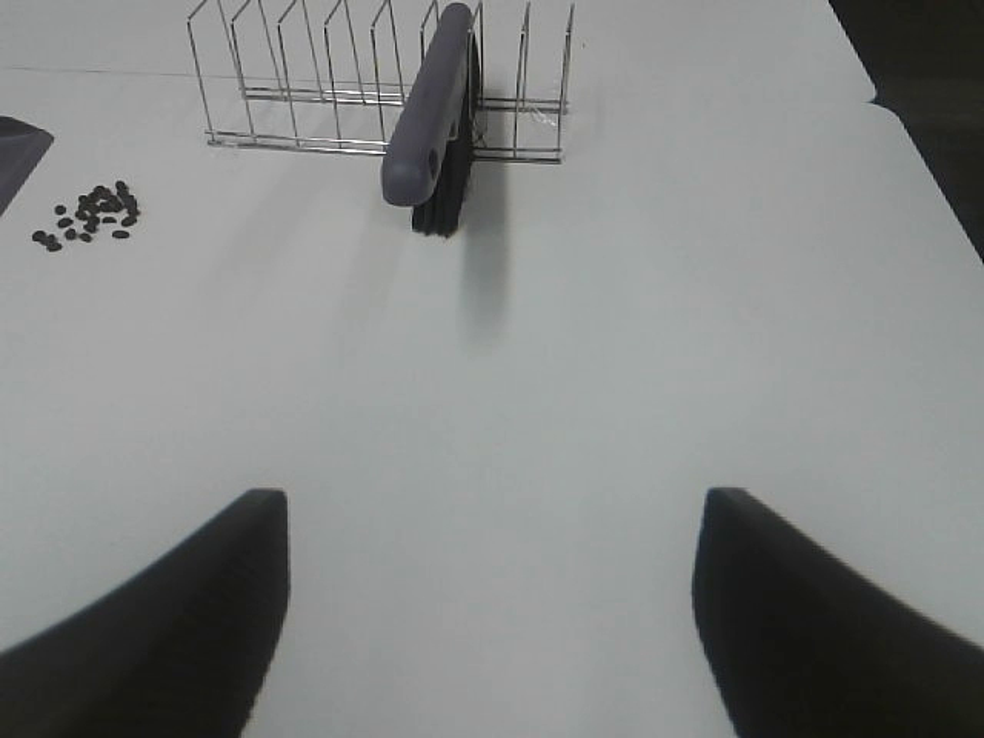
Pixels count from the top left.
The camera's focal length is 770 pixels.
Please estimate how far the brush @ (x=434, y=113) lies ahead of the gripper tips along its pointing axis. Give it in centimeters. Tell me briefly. About 37.0 centimetres along the axis.
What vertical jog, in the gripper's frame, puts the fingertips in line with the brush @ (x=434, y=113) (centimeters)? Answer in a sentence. Go 3.7 centimetres up.
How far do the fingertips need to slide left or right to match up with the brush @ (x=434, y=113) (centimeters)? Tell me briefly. Something like 2.6 centimetres to the left.
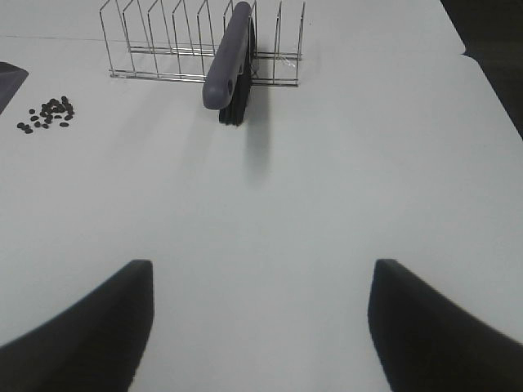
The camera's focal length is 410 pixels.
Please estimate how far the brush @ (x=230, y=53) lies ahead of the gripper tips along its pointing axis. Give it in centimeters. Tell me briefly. About 38.7 centimetres along the axis.
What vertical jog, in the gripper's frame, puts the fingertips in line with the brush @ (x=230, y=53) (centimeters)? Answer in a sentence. Go 4.2 centimetres up.
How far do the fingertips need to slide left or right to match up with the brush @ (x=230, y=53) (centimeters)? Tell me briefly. Something like 2.7 centimetres to the left.
